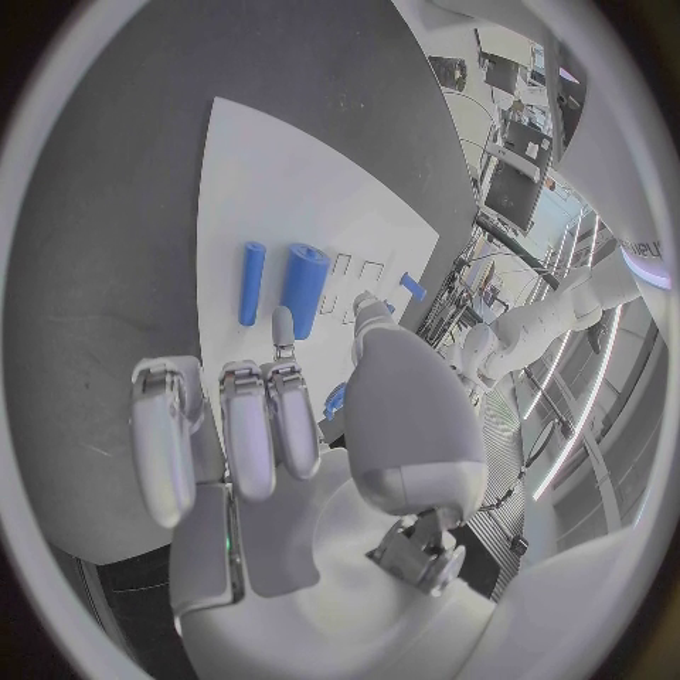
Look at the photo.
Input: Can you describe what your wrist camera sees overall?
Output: I see my pale robotic hand reaching over a dark table, where several blue objects, including a thin cylinder and a thicker one, rest on a white board with dark outlines on it. Another white robot arm is visible on the right. Behind it is a cluttered indoor workspace with equipment, cables and strips of light.
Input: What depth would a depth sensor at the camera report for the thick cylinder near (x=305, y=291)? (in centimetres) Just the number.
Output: 13.7
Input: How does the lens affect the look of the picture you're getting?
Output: It's a wide fisheye-style view that curves straight edges, with a rounded border around the picture.
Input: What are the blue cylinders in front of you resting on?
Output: A flat white board
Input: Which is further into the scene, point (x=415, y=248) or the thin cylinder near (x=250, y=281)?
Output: point (x=415, y=248)
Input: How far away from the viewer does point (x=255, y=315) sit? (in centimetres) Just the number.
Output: 13.9
